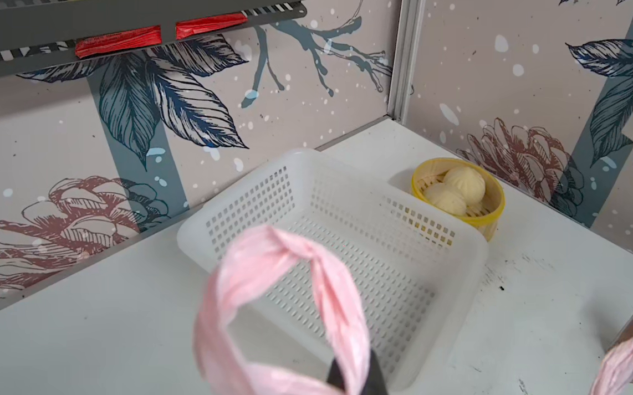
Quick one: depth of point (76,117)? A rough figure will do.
about 54 centimetres
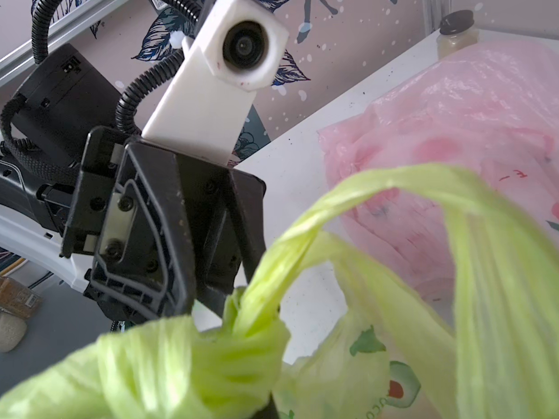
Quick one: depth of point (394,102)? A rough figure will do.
about 53 centimetres
